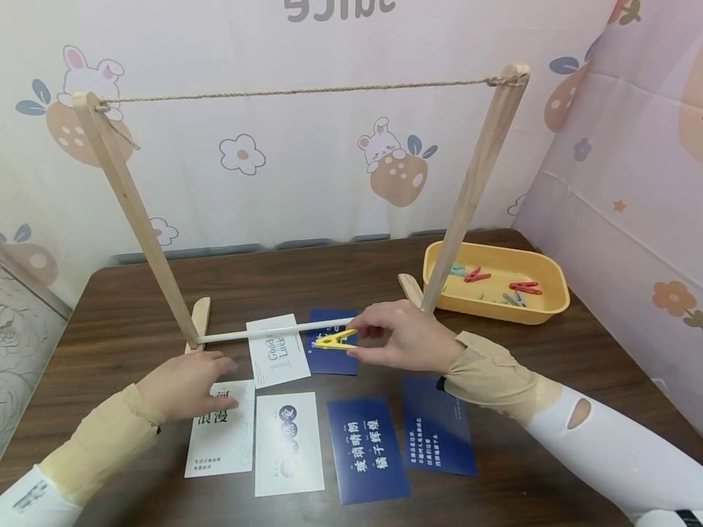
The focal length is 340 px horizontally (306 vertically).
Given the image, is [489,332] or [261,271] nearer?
[489,332]

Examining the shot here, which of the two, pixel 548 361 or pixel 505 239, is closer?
pixel 548 361

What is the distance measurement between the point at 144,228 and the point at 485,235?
0.795 meters

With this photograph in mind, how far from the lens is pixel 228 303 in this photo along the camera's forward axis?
0.676 m

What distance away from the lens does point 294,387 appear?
550 millimetres

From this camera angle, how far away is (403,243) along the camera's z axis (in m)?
0.845

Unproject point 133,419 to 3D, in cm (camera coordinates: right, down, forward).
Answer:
(-23.4, 18.7, 34.4)

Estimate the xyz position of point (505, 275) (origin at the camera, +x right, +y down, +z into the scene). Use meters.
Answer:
(0.316, 0.028, 0.745)

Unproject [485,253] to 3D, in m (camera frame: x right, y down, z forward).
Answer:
(0.280, -0.023, 0.757)

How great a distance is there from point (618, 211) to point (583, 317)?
0.224 meters

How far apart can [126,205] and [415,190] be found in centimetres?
55.5

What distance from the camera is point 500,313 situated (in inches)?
26.24

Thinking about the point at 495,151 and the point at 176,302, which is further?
the point at 176,302

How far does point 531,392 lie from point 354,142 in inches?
20.19

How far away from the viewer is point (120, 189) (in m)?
0.328

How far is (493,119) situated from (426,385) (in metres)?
0.428

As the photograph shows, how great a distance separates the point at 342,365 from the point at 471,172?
15.09 inches

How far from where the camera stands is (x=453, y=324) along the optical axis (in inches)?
26.07

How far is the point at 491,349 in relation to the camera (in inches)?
15.26

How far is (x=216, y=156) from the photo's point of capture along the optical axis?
0.620m

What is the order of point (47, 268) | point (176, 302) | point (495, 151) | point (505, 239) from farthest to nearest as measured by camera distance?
point (505, 239) → point (47, 268) → point (176, 302) → point (495, 151)

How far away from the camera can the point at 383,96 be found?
0.605 meters

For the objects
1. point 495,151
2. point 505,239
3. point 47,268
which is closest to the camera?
point 495,151
